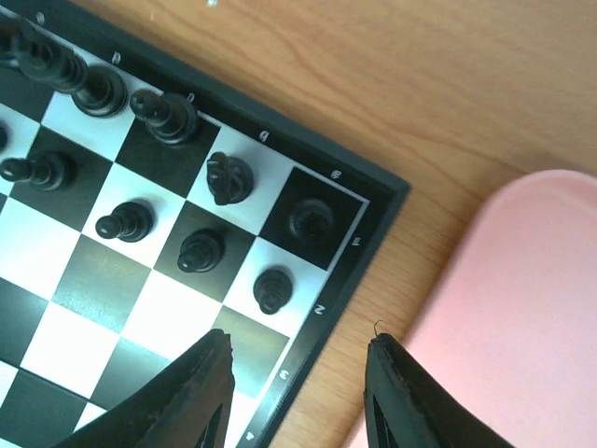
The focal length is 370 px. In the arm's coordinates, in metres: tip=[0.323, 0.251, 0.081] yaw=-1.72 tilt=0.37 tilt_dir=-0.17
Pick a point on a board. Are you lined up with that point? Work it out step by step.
Board: pixel (98, 312)
Going straight down, the gripper lands at: (302, 296)
Gap right in the image ≈ -0.083 m
Gap up in the image ≈ -0.006 m
Image right, in the arm's axes = (cos(yaw), sin(yaw)) = (cos(-1.72), sin(-1.72)) = (-0.149, -0.989)
Image up, in the arm's axes = (-sin(yaw), cos(yaw)) = (0.989, -0.149)
Move = gap right · image right + gap up · image up = -0.083 · (-0.149, -0.989) + (-0.006) · (0.989, -0.149) = (0.006, 0.083) m
New position = tip + move = (0.323, 0.251) + (0.006, 0.083) = (0.329, 0.334) m
Length of the move = √(0.006² + 0.083²) = 0.083 m
Lined up (within 0.02 m)? 0.083 ≥ 0.02, so no
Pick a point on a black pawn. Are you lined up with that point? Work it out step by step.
Black pawn: pixel (129, 223)
Going straight down, the gripper lands at: (302, 296)
Gap right in the image ≈ -0.062 m
Gap up in the image ≈ 0.031 m
Image right, in the arm's axes = (cos(yaw), sin(yaw)) = (cos(-1.72), sin(-1.72)) = (-0.149, -0.989)
Image up, in the arm's axes = (-sin(yaw), cos(yaw)) = (0.989, -0.149)
Move = gap right · image right + gap up · image up = -0.062 · (-0.149, -0.989) + 0.031 · (0.989, -0.149) = (0.040, 0.057) m
New position = tip + move = (0.323, 0.251) + (0.040, 0.057) = (0.363, 0.308) m
Length of the move = √(0.040² + 0.057²) = 0.070 m
Lined up (within 0.02 m)? 0.070 ≥ 0.02, so no
